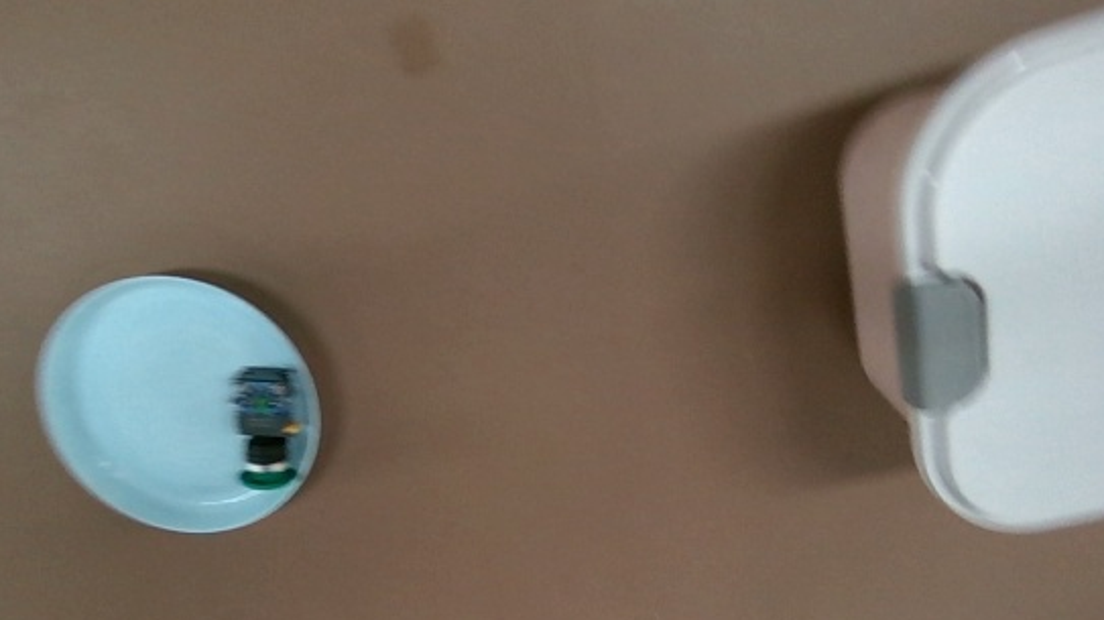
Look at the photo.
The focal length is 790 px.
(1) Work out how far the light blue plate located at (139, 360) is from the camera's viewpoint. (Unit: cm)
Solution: 53.1
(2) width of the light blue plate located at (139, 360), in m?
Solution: 0.188
